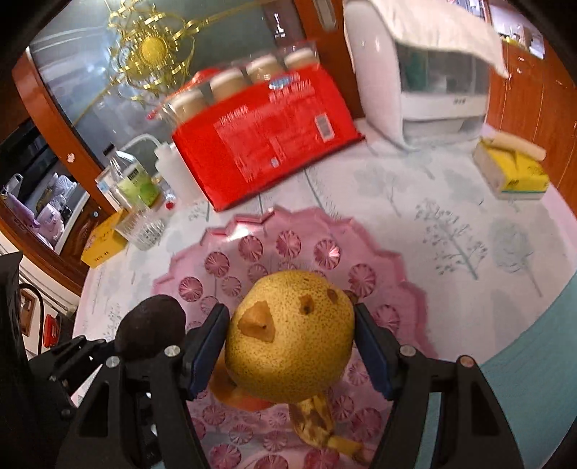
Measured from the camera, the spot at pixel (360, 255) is 0.184 metres away.
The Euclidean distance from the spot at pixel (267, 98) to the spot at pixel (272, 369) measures 0.328 metres.
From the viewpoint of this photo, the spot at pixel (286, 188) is 0.348 metres away.
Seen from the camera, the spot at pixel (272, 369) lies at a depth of 0.084 metres.
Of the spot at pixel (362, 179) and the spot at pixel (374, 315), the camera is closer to the spot at pixel (374, 315).
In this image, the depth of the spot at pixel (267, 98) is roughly 0.268 metres.
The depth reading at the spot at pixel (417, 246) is 0.227 metres.
